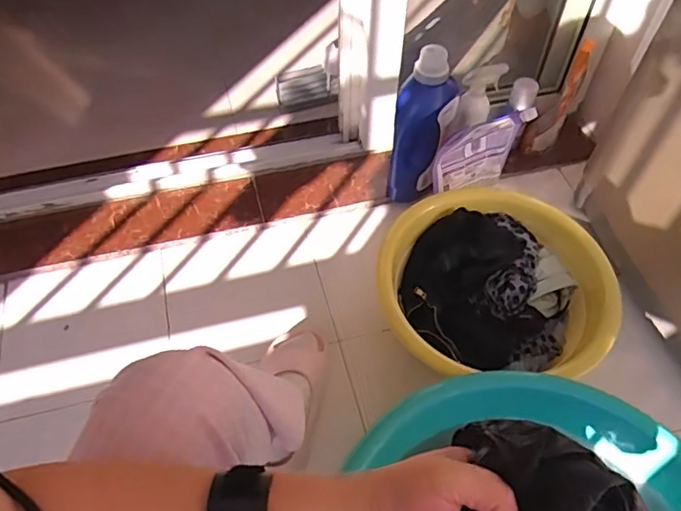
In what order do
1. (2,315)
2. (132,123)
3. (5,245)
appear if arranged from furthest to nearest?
(132,123)
(5,245)
(2,315)

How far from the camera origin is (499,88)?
1.247 m

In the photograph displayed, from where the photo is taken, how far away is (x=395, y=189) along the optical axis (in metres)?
1.142

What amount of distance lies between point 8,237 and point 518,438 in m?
1.171

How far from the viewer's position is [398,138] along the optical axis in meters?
1.053

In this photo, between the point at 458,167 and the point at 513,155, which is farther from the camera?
the point at 513,155

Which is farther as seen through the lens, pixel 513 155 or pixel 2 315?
pixel 513 155

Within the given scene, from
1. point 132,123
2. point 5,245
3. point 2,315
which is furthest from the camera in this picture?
point 132,123

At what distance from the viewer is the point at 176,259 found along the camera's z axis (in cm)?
111.0

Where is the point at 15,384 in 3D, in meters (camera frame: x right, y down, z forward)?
(-0.563, 0.222, 0.949)

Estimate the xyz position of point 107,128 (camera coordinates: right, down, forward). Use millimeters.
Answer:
(-550, -301, 1284)

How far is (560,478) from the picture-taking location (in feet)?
1.001

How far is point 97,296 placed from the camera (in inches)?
41.49

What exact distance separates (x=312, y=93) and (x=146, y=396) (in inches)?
39.85

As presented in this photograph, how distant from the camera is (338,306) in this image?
3.501ft

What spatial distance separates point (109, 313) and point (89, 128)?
0.517m

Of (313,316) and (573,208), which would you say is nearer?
(313,316)

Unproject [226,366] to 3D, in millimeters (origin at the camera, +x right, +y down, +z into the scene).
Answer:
(-108, 105, 526)

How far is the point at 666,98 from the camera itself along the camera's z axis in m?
0.864

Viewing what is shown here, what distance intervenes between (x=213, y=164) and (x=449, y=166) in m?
0.516

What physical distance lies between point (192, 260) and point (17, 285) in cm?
33.5

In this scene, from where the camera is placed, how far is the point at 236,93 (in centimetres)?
139.0

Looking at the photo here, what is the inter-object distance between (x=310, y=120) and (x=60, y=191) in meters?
0.586
